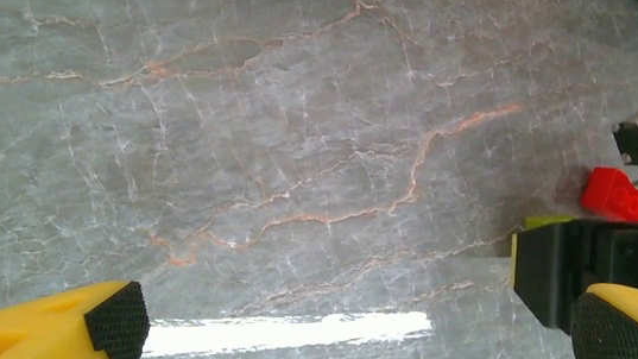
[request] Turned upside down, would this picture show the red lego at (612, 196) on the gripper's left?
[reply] yes
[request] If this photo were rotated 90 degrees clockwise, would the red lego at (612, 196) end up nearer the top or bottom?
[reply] bottom
